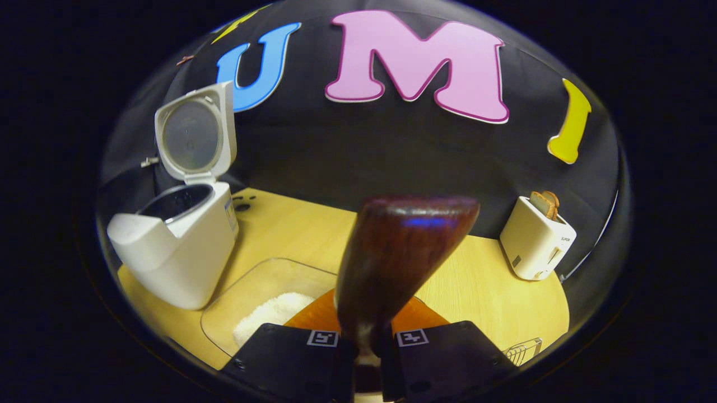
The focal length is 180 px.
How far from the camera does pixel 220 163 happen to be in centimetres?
29.2

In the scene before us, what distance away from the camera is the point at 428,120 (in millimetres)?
296

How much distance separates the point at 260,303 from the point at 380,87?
0.480 meters

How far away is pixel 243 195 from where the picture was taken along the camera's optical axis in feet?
2.011

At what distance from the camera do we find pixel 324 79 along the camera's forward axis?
0.273 metres

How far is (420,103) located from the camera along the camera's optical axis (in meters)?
0.273

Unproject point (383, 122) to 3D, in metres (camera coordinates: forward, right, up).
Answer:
(0.324, 0.048, 0.192)

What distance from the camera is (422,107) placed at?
278 millimetres

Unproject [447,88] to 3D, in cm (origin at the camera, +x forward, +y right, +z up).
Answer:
(23.1, 15.8, 24.3)

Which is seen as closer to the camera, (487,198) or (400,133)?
(400,133)

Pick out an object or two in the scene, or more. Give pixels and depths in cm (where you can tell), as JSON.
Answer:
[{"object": "holder", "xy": [522, 351]}, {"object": "table", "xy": [493, 291], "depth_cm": 25.0}, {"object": "clear tray", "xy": [254, 299]}, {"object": "spoon", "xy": [401, 257]}, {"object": "toaster", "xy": [535, 245]}]

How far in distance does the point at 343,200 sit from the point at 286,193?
0.220 meters

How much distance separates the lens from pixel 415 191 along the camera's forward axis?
42.5cm

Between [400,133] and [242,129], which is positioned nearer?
[400,133]

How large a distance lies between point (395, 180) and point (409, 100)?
21.4 centimetres

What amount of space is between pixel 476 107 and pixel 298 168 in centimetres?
47.5

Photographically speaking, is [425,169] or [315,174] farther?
[315,174]

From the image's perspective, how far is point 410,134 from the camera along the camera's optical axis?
330 mm
